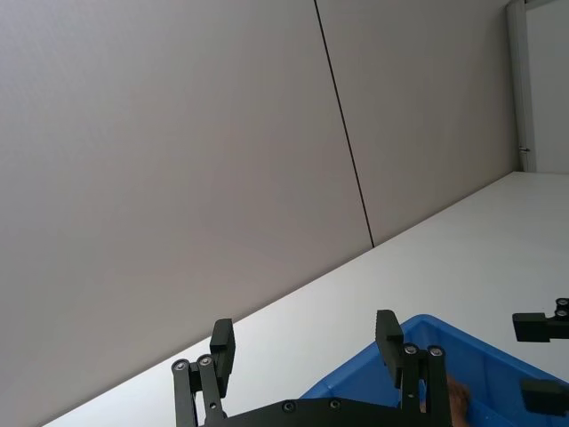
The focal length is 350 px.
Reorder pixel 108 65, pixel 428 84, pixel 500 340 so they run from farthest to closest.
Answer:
pixel 428 84 → pixel 108 65 → pixel 500 340

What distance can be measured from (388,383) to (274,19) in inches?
19.17

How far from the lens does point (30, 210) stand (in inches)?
16.02

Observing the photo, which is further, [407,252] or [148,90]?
[407,252]

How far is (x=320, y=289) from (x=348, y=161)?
22.0 centimetres

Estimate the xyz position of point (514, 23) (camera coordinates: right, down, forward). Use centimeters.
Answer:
(43.7, -35.3, 66.4)

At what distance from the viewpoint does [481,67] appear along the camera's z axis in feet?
2.27

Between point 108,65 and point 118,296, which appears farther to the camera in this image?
point 118,296

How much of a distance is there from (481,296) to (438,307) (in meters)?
0.06

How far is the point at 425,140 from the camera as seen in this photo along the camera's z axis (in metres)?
0.67

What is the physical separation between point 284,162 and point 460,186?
0.41 m

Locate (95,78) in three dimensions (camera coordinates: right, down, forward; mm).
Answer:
(-230, -156, 419)

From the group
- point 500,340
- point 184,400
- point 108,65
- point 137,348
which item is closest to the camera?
point 184,400

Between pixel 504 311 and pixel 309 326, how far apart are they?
24.0 centimetres

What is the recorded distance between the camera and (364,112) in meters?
0.60

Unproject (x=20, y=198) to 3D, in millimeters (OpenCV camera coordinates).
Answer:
(-308, -11, 401)

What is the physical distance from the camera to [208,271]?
1.692 feet

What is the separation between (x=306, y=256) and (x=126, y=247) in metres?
0.28

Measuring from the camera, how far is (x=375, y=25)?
1.897ft

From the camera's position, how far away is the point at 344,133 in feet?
1.93

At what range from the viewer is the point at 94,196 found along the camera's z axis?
1.430 ft

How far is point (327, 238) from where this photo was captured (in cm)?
60.4

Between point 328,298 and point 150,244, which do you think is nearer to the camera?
point 150,244
